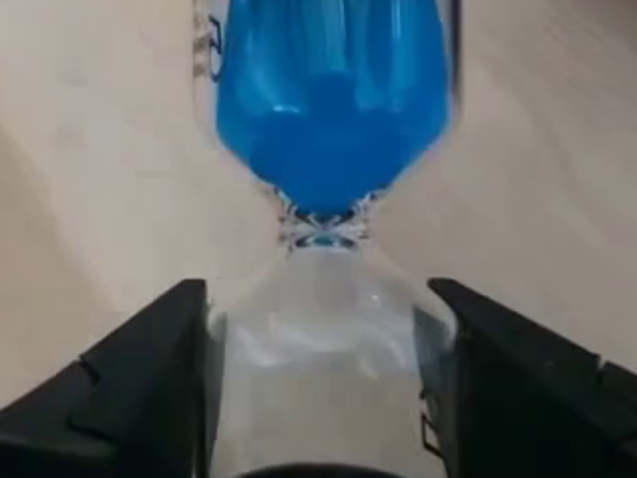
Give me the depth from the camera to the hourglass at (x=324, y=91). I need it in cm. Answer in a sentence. That's 7.8 centimeters.
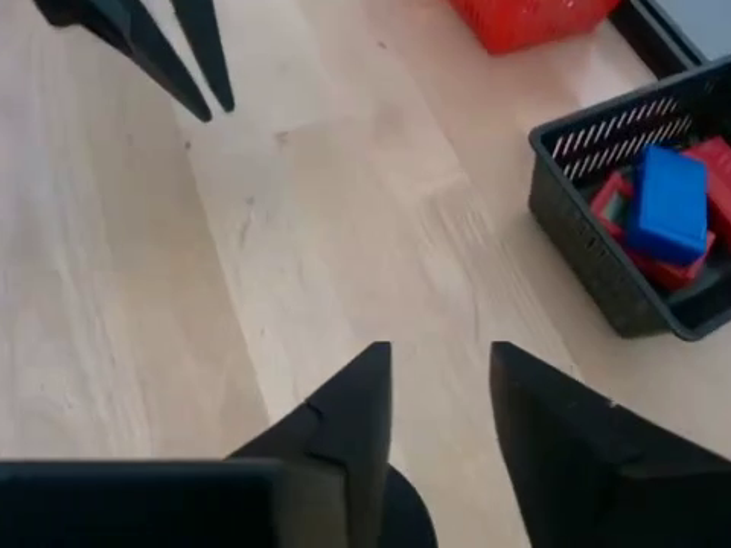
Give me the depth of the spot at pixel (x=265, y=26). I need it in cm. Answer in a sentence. That's 31.6 centimeters.
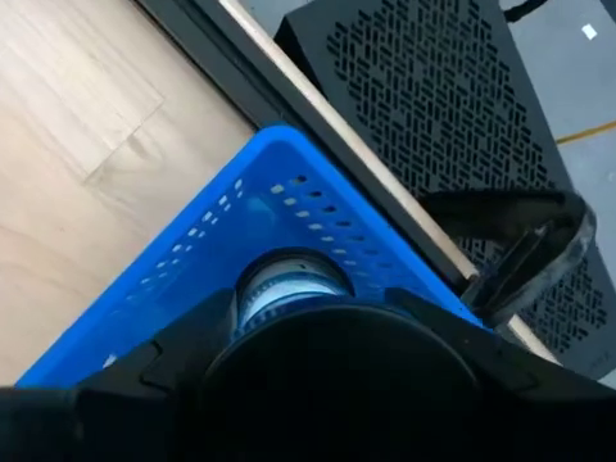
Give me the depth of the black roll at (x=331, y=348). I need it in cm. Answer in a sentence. That's 6.3 centimeters.
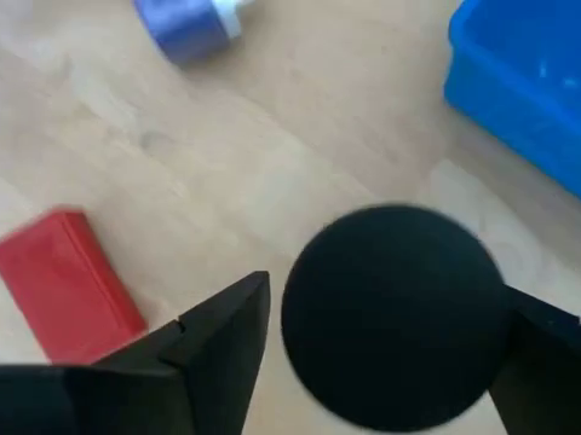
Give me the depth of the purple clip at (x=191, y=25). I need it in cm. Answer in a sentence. That's 15.5 centimeters.
